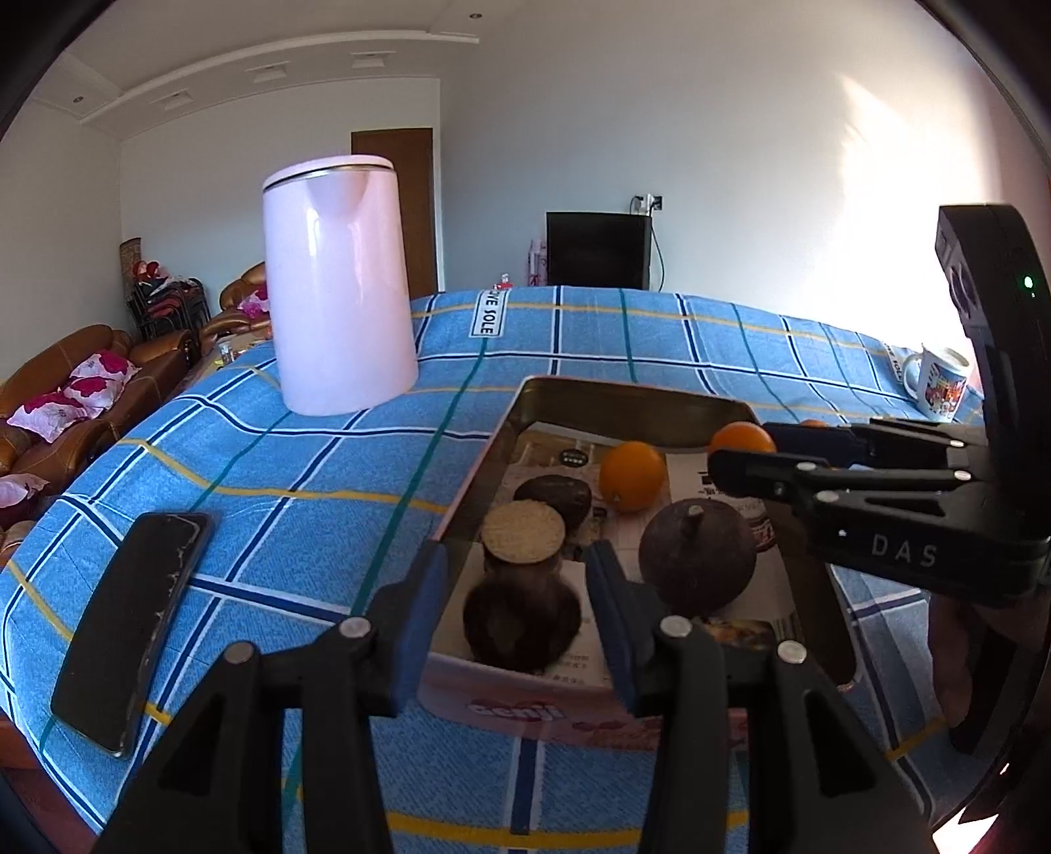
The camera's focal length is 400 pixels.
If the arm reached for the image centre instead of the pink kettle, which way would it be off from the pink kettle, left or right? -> Right
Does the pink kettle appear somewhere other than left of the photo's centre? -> No
